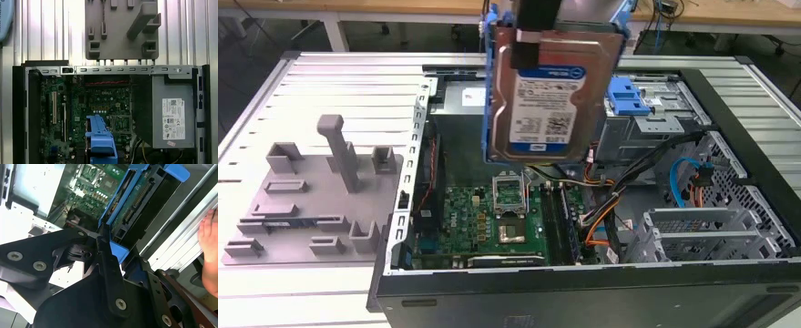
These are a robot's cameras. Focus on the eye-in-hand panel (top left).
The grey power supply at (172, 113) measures 5.5 inches across.
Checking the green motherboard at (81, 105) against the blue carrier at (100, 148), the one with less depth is the blue carrier.
